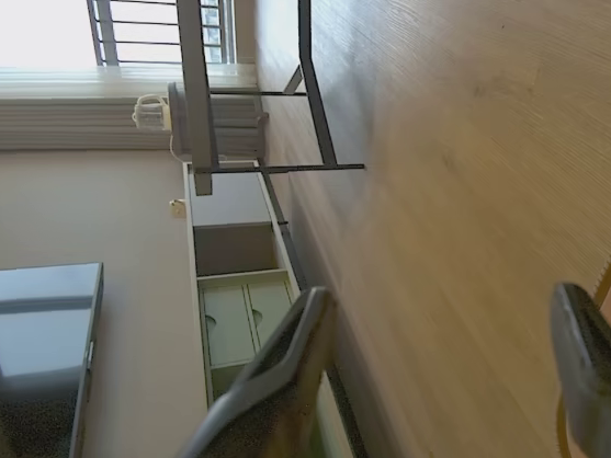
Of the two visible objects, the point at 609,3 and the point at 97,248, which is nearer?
the point at 609,3

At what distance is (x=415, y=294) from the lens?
1279mm

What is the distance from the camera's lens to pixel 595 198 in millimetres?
609

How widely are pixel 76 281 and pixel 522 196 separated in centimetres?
213.5

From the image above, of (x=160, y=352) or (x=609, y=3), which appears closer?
(x=609, y=3)

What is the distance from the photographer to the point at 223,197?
2542mm

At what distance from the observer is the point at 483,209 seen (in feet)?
2.999

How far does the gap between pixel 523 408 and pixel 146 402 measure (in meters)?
1.537

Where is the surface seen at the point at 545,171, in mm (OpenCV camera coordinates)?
(335, -81, 715)

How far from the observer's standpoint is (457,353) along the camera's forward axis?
41.92 inches

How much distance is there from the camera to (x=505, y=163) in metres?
0.824

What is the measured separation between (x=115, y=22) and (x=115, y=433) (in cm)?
261.8

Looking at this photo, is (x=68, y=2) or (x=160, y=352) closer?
(x=160, y=352)

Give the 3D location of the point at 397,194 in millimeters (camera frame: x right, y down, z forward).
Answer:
(230, -86, 1359)

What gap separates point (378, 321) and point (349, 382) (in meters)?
0.502

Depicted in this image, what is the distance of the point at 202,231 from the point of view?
237.0 cm

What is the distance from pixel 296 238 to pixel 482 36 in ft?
6.817

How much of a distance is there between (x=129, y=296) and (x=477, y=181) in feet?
6.361

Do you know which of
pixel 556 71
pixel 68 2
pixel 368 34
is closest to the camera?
pixel 556 71

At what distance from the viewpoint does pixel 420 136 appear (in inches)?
46.54

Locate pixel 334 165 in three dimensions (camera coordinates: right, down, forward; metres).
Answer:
(0.082, -0.182, 1.590)

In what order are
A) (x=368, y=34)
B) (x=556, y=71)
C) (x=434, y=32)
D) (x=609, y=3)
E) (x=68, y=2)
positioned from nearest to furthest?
(x=609, y=3) → (x=556, y=71) → (x=434, y=32) → (x=368, y=34) → (x=68, y=2)

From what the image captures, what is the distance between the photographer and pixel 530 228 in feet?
2.501
